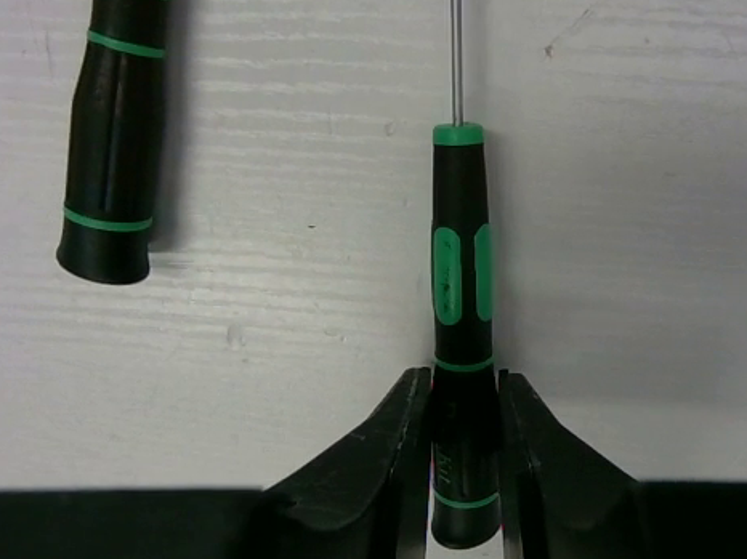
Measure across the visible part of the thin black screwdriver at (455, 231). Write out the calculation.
Actual size ≈ 1.2 cm
Opposite edges: (433, 232), (489, 231)
Size in the image = √((489 - 433)² + (232 - 231)²) = 56 px
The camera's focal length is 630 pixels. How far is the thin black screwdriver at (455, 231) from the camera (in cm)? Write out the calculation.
Depth = focal length · actual size / size in the image = 630 · 1.2 / 56 = 13.5 cm
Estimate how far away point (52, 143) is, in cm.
13.3
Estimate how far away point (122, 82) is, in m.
0.118
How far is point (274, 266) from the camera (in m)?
0.144
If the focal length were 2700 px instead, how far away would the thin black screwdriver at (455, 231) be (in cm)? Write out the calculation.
Depth = focal length · actual size / size in the image = 2700 · 1.2 / 56 = 57.9 cm
